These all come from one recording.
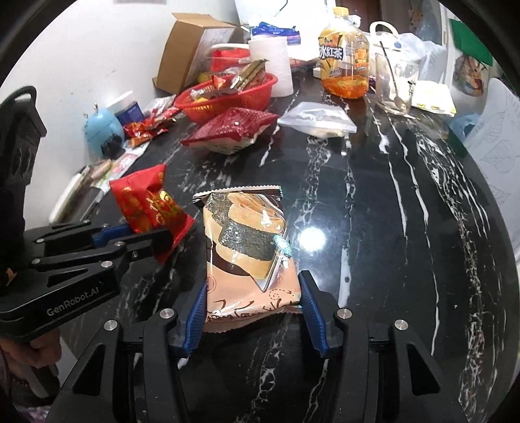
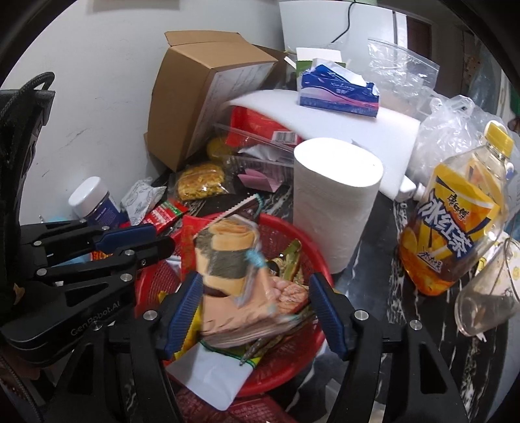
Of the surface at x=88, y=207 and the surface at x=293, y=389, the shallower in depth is the surface at x=293, y=389.
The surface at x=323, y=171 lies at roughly 13.1 centimeters from the camera.
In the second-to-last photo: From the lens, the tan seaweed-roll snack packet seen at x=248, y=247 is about 11.8 centimeters away.
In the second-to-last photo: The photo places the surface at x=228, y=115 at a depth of 22.2 centimeters.
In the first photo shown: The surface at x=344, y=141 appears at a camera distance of 22.2 centimeters.
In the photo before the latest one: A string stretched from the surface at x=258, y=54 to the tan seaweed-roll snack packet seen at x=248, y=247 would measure 36.4 centimeters.
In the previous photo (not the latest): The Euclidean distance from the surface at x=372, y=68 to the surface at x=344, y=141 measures 33.5 centimeters.
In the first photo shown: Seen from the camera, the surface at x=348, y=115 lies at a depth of 26.7 centimeters.
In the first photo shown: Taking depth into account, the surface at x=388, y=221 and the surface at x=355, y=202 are 3.7 centimeters apart.
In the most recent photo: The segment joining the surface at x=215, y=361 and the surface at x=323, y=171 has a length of 15.6 centimeters.
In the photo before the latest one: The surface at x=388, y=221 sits 14.7 centimeters from the camera.
